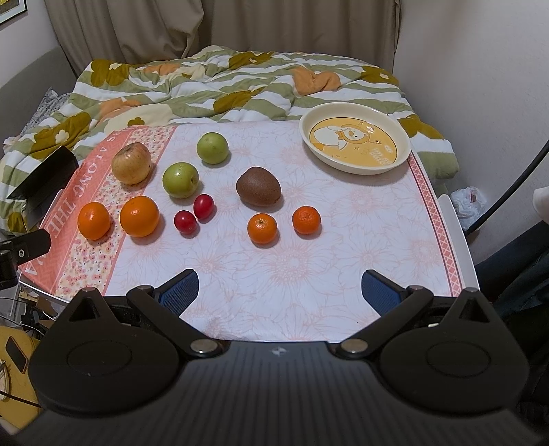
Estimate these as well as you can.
Operator: Seen from the camera, which is farther off, the cream oval dish or the small red fruit located at x=185, y=223?
a. the small red fruit b. the cream oval dish
Robot: b. the cream oval dish
Operator: How much jaw opening does the brown kiwi require?
a. 2.1 inches b. 0.3 inches c. 0.5 inches d. 1.1 inches
Robot: a. 2.1 inches
Operator: Tell me the distance from the camera to the brown kiwi.
a. 21.1 inches b. 54.5 inches c. 13.1 inches d. 33.9 inches
Robot: c. 13.1 inches
